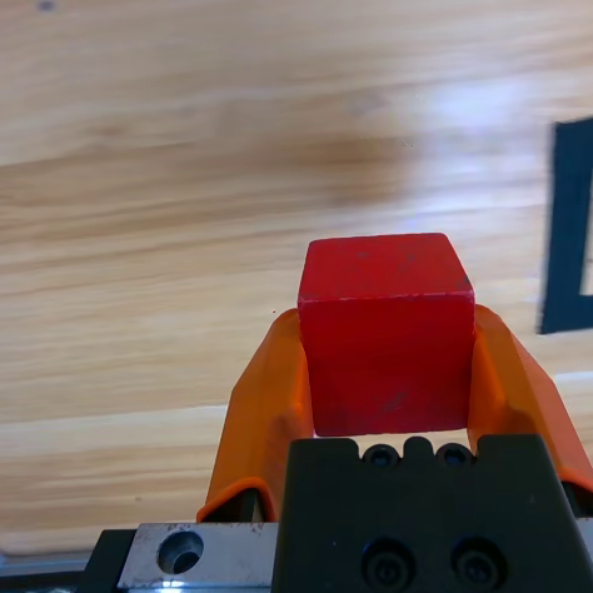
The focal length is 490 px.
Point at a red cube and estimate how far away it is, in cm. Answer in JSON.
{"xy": [387, 302], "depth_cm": 10.8}
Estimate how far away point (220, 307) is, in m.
0.241
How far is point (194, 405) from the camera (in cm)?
27.1
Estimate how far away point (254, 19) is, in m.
0.182
